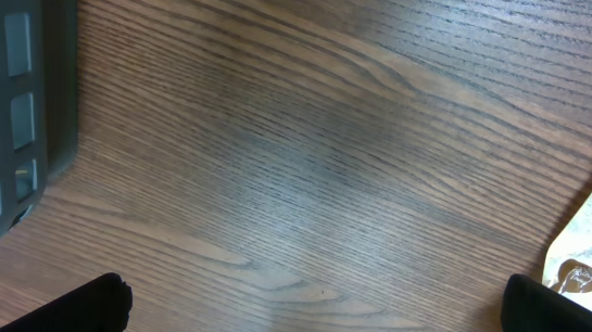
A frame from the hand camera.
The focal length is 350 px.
Operator: Need depth of point (389, 60) from the camera. Round it. Tell me briefly.
Robot: Depth: 7in.
Operator: Camera distance of point (57, 112)? Round it. Tell me briefly.
Robot: Roughly 8in.
Operator: Can you tell if point (133, 215) is more than 7in away from the camera?
Robot: Yes.
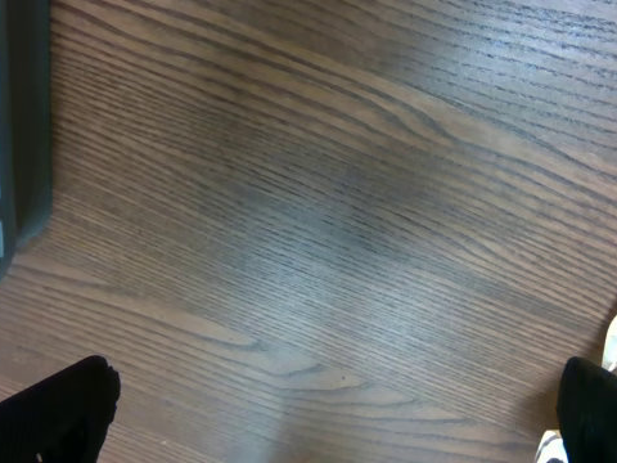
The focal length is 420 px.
Operator: Need depth of point (437, 161) from the camera. Round it. Tell me briefly.
Robot: Depth: 7in.
Operator: Camera distance of point (365, 242)? Round it. Tell me briefly.
Robot: Roughly 8in.
Operator: Can you tell if point (329, 22) is more than 2.8in away from the camera?
Robot: Yes.
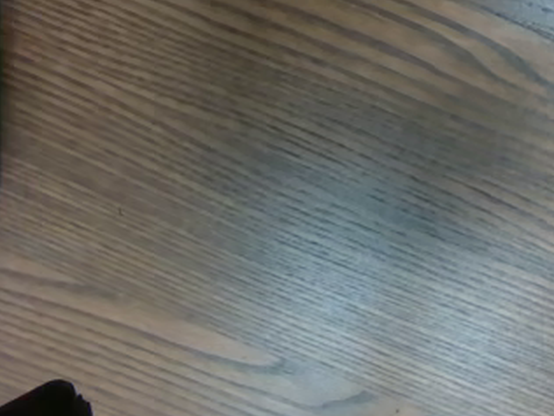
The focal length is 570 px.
Operator: Need depth of point (502, 9) from the camera. Round it. Tell me briefly.
Robot: Depth: 7in.
Operator: Camera distance of point (2, 183)? Round it. Tell me briefly.
Robot: Roughly 10in.
Operator: Can you tell if point (374, 106) is more than 12in away from the camera?
Robot: No.
